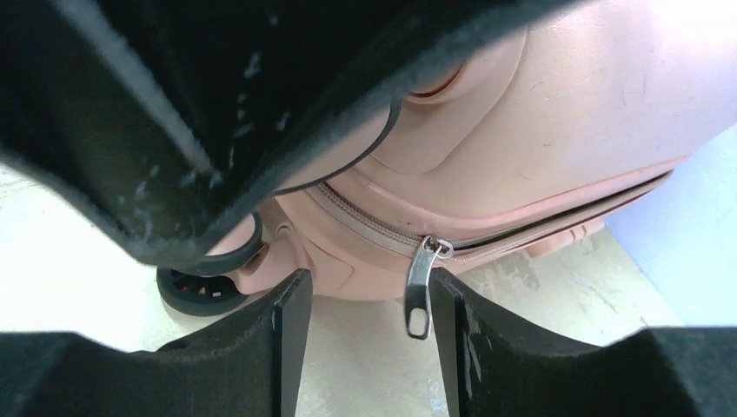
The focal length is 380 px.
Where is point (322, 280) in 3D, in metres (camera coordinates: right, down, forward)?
(-0.030, 0.037, 0.211)

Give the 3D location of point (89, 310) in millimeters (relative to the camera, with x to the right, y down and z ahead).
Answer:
(-152, 51, 197)

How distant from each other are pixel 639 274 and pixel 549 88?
0.42 m

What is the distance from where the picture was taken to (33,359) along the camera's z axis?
3.3 centimetres

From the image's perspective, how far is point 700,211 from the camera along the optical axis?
1.289 feet

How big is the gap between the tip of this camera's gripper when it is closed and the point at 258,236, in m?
0.08

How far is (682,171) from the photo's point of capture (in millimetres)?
395

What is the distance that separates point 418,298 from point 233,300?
11.1cm

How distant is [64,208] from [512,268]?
341 millimetres

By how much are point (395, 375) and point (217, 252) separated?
14.4 cm

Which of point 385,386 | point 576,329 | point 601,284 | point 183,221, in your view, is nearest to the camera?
point 183,221

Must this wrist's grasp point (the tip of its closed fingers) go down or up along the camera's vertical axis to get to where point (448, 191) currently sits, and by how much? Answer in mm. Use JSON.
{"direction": "up", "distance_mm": 35}

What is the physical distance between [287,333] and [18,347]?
0.236 ft

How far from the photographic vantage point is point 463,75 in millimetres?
102

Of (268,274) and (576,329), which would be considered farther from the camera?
(576,329)

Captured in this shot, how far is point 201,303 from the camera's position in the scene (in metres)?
0.20

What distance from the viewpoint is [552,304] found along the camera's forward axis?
0.35 m

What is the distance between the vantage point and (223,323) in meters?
0.09

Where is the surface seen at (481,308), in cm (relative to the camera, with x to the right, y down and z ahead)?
(2.7, 2.4, 9.6)

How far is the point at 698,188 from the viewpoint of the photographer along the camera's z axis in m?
0.39

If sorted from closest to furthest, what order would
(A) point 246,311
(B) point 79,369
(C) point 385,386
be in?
(B) point 79,369 → (A) point 246,311 → (C) point 385,386

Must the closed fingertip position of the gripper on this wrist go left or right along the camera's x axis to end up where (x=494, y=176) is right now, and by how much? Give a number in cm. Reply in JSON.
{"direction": "right", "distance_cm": 4.7}

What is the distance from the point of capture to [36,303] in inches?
7.47

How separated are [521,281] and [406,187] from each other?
251 millimetres

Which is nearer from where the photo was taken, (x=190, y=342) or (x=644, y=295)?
(x=190, y=342)

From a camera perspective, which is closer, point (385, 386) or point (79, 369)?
point (79, 369)

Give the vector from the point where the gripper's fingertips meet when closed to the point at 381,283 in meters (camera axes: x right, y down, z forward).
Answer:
(0.005, 0.012, 0.059)
